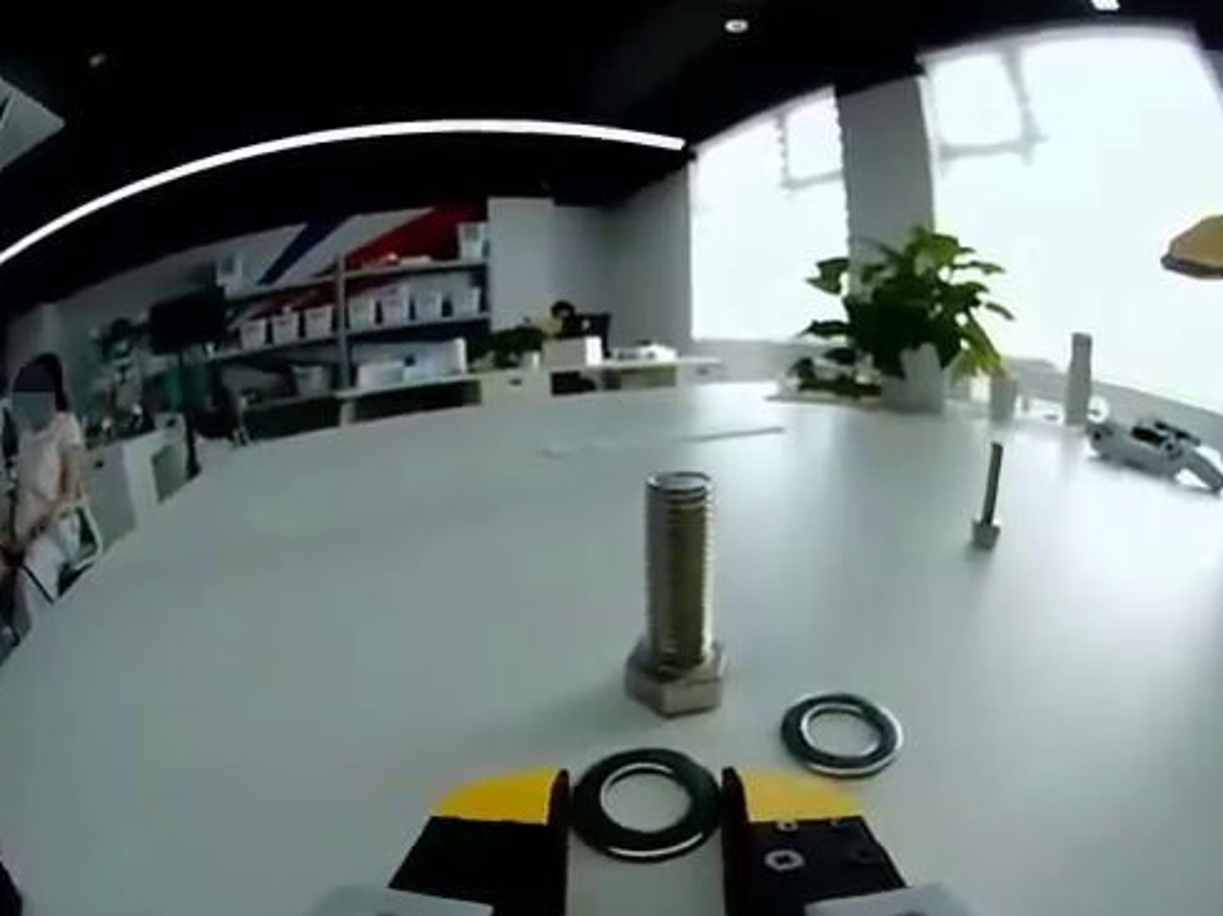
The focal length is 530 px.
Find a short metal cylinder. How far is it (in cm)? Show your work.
Position in the image: (677, 495)
Edges: (647, 572), (710, 572)
Span in pixels = 710 - 647 = 63 px
True span ≈ 1.6 cm
Distance = focal length × true span / span in pixels = 530 × 1.6 / 63 = 13.5 cm
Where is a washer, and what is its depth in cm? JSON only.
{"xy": [610, 837], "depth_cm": 10.1}
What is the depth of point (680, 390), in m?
1.082
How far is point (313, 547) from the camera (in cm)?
28.0
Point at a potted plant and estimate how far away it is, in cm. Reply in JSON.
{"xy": [909, 333], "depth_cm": 73.8}
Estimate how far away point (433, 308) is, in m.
4.489
